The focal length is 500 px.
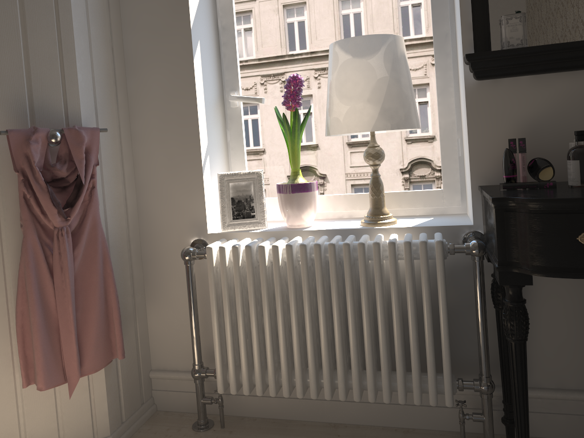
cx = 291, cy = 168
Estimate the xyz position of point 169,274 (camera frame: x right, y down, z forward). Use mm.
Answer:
(-475, 413, 1954)

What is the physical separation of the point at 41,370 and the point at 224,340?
0.58 metres

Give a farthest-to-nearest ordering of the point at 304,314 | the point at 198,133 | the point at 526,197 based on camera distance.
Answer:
the point at 198,133, the point at 304,314, the point at 526,197

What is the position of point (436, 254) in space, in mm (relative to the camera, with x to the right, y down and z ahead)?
(439, 263, 1534)

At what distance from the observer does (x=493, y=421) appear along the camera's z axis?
62.0 inches

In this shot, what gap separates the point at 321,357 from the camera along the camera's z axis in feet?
5.40

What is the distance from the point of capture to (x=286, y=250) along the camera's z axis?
5.43 feet

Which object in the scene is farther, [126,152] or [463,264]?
[126,152]

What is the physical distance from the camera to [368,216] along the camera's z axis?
1795 mm

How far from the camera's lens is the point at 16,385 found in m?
1.59

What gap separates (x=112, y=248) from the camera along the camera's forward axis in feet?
5.92

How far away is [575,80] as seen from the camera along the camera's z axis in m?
1.55

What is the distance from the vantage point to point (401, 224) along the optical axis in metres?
1.76

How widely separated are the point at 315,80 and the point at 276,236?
2.12ft

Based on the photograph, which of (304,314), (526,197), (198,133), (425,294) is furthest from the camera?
(198,133)

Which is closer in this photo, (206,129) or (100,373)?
(100,373)

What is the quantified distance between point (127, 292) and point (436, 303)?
1112 mm

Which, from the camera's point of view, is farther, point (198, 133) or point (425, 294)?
point (198, 133)

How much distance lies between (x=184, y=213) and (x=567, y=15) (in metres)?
1.46

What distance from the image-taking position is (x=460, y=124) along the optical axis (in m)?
1.90

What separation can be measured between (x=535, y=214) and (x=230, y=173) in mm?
1087

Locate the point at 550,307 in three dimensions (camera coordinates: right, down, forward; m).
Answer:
(0.82, 0.44, 1.61)

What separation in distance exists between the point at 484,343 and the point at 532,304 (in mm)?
215
